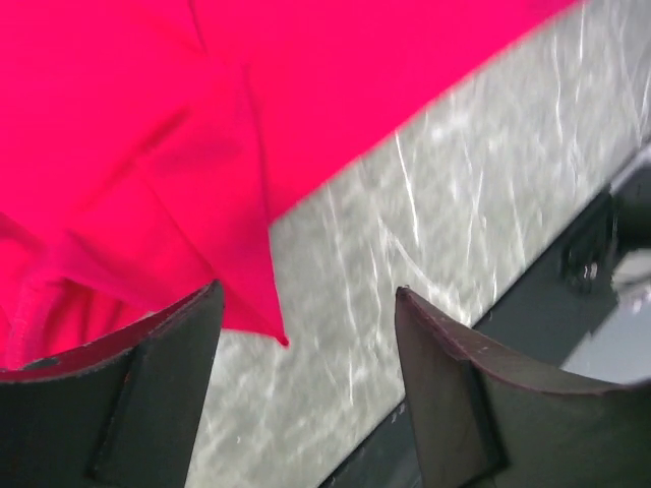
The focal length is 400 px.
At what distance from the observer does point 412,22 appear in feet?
1.154

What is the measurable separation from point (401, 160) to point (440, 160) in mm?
45

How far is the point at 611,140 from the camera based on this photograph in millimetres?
478

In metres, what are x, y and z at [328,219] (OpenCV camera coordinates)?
(0.003, -0.023, 0.327)

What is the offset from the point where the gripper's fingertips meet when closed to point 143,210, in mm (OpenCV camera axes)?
(-114, -41, 114)

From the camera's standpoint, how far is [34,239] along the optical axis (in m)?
0.238

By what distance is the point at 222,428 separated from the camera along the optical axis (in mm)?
296

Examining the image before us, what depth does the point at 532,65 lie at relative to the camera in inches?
16.56

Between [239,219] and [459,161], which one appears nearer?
[239,219]

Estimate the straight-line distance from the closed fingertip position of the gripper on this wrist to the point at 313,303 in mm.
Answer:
177

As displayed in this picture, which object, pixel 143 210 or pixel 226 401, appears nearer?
pixel 143 210

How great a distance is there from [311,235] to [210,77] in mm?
137

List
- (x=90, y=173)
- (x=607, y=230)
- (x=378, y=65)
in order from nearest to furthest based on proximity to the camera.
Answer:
(x=90, y=173)
(x=378, y=65)
(x=607, y=230)

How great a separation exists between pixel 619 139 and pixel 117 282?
0.569 m

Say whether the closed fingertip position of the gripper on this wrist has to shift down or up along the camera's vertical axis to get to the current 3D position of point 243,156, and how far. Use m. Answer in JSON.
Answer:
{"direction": "up", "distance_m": 0.084}

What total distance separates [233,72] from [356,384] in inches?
10.53

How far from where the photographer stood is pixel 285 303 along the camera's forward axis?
0.314m

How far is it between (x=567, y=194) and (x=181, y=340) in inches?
18.50

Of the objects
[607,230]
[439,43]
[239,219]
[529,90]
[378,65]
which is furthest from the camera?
[607,230]

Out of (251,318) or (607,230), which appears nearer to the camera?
(251,318)

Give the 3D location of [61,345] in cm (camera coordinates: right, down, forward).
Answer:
(-15.9, 6.0, 23.8)

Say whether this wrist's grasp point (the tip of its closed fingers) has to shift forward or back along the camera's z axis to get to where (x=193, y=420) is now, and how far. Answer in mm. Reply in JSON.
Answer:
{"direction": "back", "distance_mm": 30}

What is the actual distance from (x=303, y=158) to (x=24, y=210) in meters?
0.186

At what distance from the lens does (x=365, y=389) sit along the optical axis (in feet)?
1.134

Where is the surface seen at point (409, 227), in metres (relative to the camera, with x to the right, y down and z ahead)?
(0.077, -0.018, 0.360)

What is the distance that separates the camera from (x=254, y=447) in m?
0.306

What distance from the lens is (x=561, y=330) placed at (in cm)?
44.1
